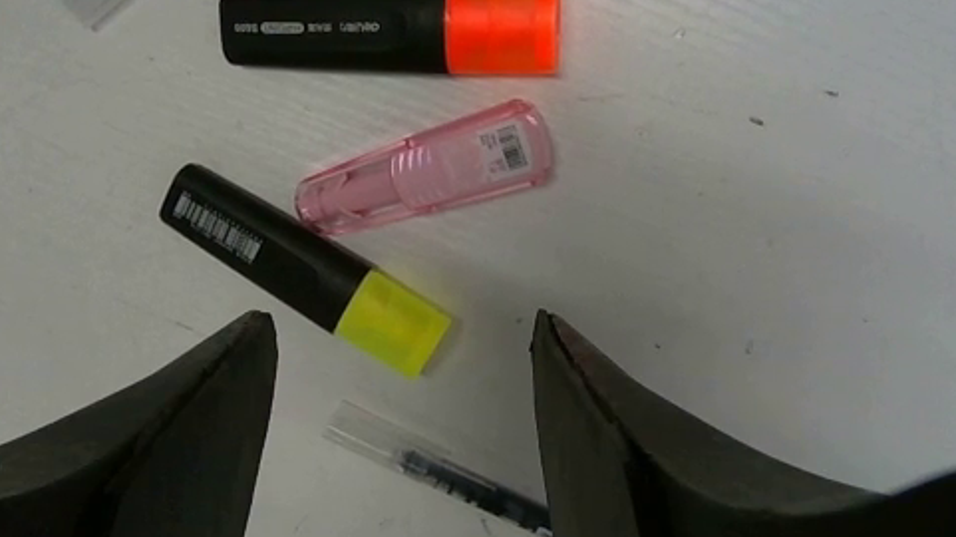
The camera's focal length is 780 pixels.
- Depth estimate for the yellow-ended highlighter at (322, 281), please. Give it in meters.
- 0.259 meters
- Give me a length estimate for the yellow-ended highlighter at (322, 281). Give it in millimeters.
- 105 millimeters
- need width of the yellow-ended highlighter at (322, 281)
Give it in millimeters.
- 25 millimeters
